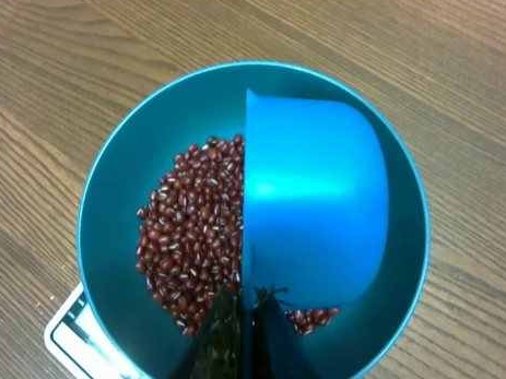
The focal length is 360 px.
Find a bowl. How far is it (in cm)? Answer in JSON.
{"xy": [193, 110], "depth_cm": 20.9}
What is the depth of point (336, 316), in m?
0.201
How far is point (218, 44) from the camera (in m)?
0.315
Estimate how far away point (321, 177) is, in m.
0.106
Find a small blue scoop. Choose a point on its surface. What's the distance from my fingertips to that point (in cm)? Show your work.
Where the fingertips would meet: pixel (254, 310), depth ≈ 9.5 cm
Small blue scoop: pixel (315, 172), depth ≈ 10.7 cm
Forward = object depth − fingertip depth = 10.7 − 9.5 = 1.2 cm
Right of the fingertips ≈ 1.8 cm
Down from the fingertips ≈ -3.7 cm
Distance = √(forward² + right² + down²) = √(1.2² + 1.8² + (-3.7)²) = 4.3 cm
